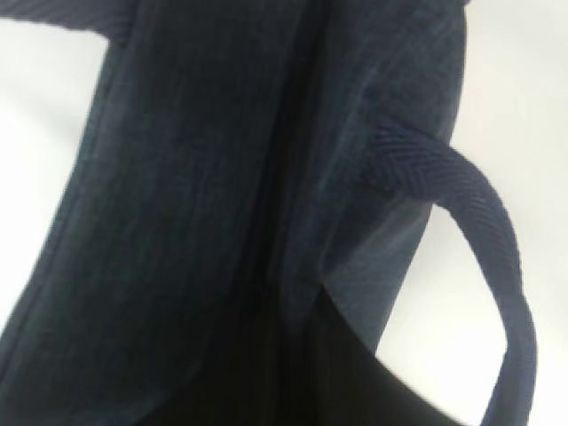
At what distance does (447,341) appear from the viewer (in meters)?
0.268

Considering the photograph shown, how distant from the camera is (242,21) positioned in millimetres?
115

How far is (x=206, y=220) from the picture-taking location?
121 millimetres

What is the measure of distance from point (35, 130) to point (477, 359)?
310 millimetres

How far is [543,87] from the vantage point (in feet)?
0.847

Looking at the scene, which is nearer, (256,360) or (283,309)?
(256,360)

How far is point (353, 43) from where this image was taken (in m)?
0.125

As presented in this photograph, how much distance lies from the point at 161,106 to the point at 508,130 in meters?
0.222

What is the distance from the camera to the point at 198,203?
0.392 feet

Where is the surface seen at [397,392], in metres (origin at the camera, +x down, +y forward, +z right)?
(0.031, 0.070, 0.018)

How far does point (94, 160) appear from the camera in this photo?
0.352ft

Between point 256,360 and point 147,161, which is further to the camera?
point 147,161

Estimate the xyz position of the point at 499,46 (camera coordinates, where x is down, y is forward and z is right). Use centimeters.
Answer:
(-8.9, 25.9, 12.6)

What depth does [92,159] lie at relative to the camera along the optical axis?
0.107 meters

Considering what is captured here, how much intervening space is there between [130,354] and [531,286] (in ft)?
0.779

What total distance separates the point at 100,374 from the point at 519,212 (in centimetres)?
24.0

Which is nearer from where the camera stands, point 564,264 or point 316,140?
point 316,140

